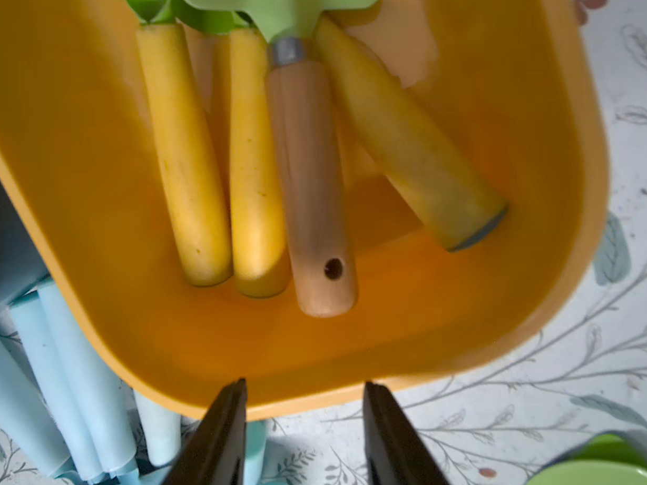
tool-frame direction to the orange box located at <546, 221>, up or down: Up.
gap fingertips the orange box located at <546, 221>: 78 millimeters.
